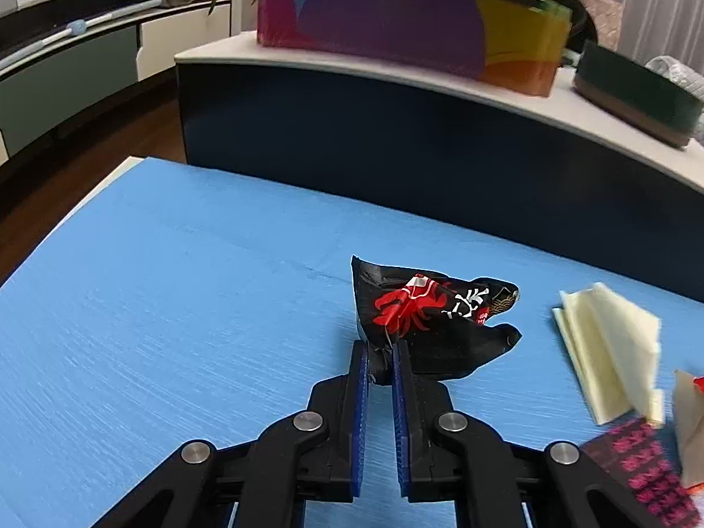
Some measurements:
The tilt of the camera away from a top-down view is 46°.
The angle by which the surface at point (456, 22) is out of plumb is 2°.
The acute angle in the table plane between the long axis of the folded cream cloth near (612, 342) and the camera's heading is 11°.
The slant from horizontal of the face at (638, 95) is 85°.
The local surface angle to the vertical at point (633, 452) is 59°.
